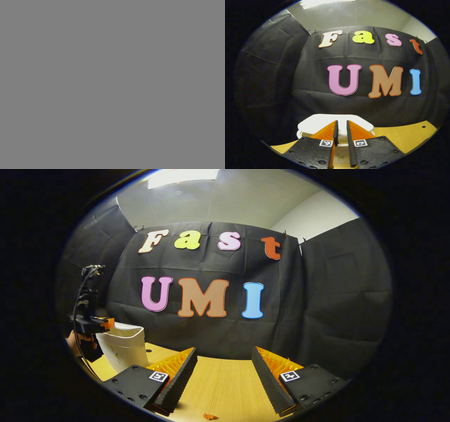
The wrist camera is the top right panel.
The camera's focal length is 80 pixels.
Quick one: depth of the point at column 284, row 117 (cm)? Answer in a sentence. Looking through the camera, the point at column 284, row 117 is about 54.4 cm away.
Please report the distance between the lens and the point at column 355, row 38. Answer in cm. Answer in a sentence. From the lens, the point at column 355, row 38 is about 61.8 cm away.
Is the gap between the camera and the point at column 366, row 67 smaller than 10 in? No
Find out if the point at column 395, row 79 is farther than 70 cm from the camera No
